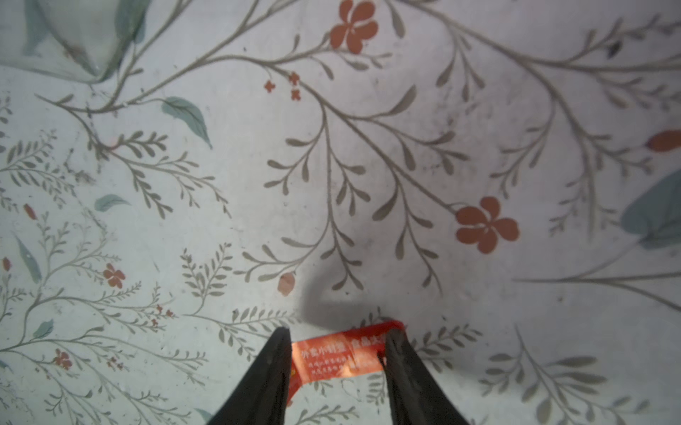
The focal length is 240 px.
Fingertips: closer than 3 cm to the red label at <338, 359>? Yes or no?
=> Yes.
